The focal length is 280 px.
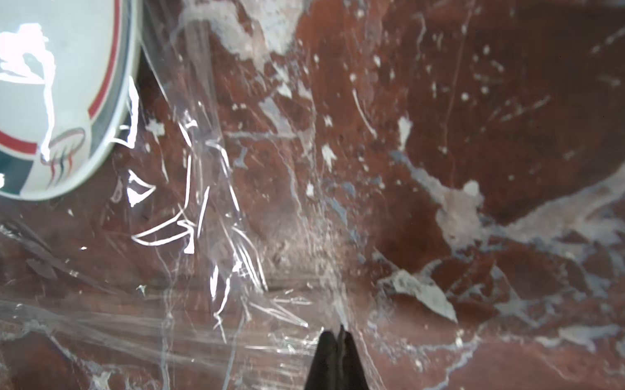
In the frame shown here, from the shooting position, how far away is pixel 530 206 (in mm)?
86

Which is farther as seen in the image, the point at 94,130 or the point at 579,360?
the point at 94,130

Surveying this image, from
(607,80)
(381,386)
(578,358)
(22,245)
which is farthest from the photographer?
(22,245)

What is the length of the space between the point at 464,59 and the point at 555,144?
3.7 centimetres

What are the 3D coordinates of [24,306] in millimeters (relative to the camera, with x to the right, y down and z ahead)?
(-196, 71, 211)

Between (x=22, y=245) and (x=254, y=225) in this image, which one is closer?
(x=254, y=225)

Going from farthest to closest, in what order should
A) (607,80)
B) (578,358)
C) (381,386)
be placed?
1. (381,386)
2. (578,358)
3. (607,80)

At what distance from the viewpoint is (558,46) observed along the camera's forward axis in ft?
0.241

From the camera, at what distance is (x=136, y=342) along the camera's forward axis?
17.8cm

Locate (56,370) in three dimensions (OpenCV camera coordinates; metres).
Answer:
(-0.181, 0.116, 0.218)

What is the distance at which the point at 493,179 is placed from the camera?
88mm

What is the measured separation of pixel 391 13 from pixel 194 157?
9.6 centimetres

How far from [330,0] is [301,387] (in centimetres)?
15.7

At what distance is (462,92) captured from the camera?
0.085 meters

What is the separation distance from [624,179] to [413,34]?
0.076 metres

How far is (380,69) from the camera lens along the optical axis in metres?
0.092

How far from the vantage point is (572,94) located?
0.075 meters

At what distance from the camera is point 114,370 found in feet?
0.634

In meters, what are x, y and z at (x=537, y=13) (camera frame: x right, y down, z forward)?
(0.065, -0.049, 0.073)

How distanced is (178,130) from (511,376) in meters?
0.165

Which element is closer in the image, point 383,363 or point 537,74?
point 537,74

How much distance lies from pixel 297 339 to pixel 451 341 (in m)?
0.068

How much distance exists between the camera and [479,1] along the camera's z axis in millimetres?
77
